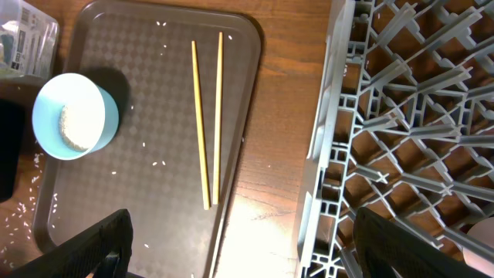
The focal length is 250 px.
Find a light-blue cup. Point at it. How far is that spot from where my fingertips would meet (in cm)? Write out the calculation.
Where the fingertips would meet: at (244, 229), depth ≈ 9.5 cm
Light-blue cup: at (69, 89), depth ≈ 36.9 cm
Ahead = object depth − fingertip depth = 36.9 − 9.5 = 27.4 cm
Right of the fingertips ≈ -26.0 cm
Down from the fingertips ≈ -10.7 cm
Straight-line distance = √(ahead² + right² + down²) = √(27.4² + (-26.0)² + (-10.7)²) = 39.3 cm
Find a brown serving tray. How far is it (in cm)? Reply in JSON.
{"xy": [133, 37], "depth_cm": 38.0}
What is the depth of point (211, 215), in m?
0.348
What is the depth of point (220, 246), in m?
0.349
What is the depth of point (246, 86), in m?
0.344
